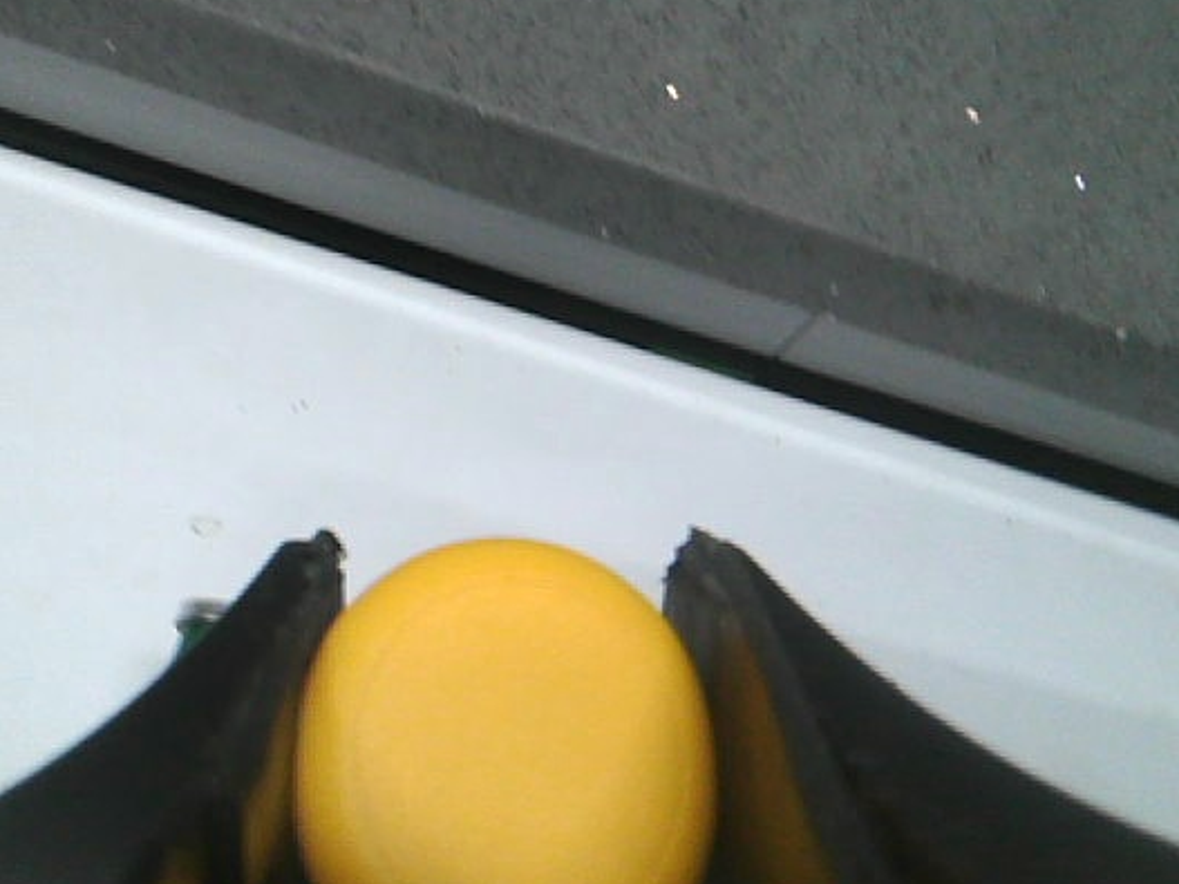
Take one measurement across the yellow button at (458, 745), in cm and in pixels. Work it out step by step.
True span ~ 3.7 cm
Endpoints: (298, 745), (710, 745)
Span in pixels = 710 - 298 = 412 px
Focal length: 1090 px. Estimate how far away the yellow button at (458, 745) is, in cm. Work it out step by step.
Distance from the camera = focal length * true span / span in pixels = 1090 * 3.7 / 412 = 9.8 cm
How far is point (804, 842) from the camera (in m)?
0.081
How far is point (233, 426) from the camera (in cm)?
35.8
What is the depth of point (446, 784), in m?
0.093
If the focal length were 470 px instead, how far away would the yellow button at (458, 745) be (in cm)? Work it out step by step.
Distance from the camera = focal length * true span / span in pixels = 470 * 3.7 / 412 = 4.2 cm
